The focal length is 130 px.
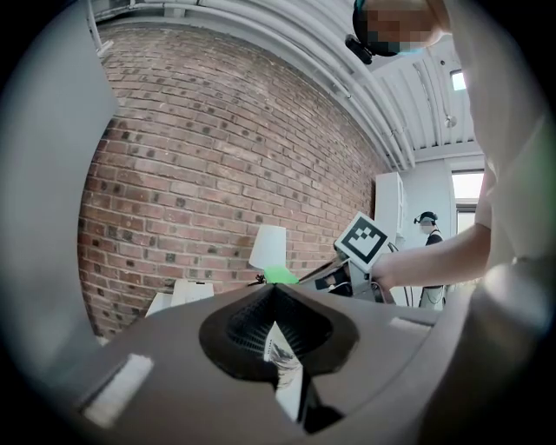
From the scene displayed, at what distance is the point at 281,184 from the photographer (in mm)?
711

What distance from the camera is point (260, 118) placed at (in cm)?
62.6

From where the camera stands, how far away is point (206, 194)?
51.6 cm

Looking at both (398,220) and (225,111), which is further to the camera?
(398,220)

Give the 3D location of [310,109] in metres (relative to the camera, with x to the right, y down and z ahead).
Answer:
(0.270, -0.883, 0.836)

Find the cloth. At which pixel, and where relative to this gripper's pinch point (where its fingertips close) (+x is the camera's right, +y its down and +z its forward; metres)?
[279,275], offset (-0.002, 0.068, 0.164)

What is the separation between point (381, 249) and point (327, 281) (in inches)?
3.90

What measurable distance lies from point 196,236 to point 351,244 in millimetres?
553

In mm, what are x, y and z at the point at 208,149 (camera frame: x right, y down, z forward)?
(-302, -321, 508)

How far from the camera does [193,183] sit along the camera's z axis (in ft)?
1.592

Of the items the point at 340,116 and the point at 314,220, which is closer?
the point at 314,220

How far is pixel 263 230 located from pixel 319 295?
44.6 centimetres

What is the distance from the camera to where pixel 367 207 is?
1318 mm

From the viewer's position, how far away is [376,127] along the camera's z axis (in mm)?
1346

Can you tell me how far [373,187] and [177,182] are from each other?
77.17 inches

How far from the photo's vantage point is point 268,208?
26.44 inches

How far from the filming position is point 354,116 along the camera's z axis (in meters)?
1.261

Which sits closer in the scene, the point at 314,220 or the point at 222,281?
the point at 222,281
